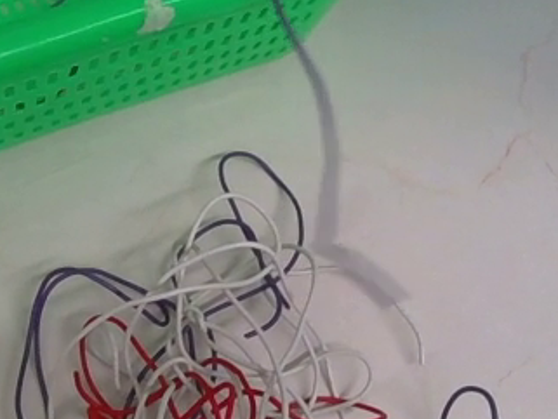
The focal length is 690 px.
Query: Work out how far pixel x=252, y=418 is from the camera's viewpoint. In centimetres, please. A rough figure will do. Just the number.
Result: 21
Query: Work out how far pixel x=207, y=193 is from the camera's viewpoint. In centimetres, please. A rough figure will do. Just the number.
Result: 27
Query: Work out how far pixel x=305, y=386 is from the camera's viewpoint. In centimetres, please. A rough figure will do. Just the number.
Result: 25
Query: Work out how far pixel x=275, y=360 is from the camera's viewpoint. In centimetres, please. A rough figure will do. Just the number.
Result: 24
